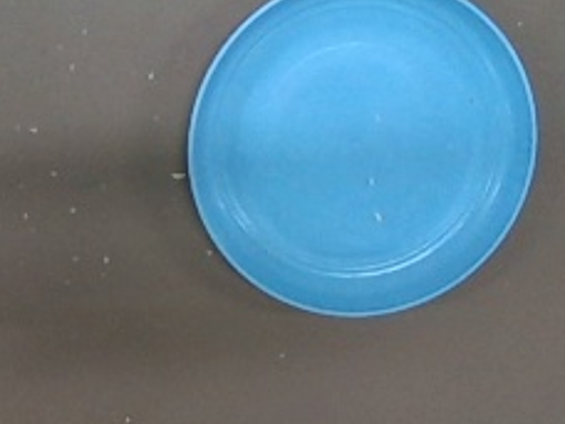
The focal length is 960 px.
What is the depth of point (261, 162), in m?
0.564
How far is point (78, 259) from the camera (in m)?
0.587
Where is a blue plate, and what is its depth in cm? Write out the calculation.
Position in the image: (363, 132)
Edge pixels: (204, 222), (519, 65)
Size in pixels = √((519 - 204)² + (222 - 65)²) = 352 px
Actual size ≈ 19.8 cm
Depth = focal length × actual size / size in pixels = 960 × 19.8 / 352 = 54.0 cm
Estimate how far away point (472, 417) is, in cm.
62.3
